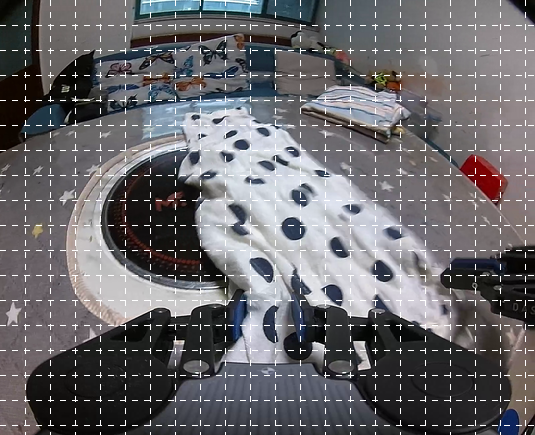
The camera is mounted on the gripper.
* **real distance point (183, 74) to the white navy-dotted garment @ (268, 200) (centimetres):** 170.4
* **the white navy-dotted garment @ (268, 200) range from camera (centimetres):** 21.3
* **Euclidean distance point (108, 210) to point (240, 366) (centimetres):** 23.1
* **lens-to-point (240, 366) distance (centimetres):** 6.1
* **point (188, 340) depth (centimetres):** 7.4
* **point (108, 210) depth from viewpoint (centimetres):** 21.8
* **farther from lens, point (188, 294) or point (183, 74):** point (183, 74)
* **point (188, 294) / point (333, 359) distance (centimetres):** 13.5
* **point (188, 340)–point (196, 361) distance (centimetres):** 1.2
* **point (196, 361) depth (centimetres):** 6.3
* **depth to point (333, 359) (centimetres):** 6.5
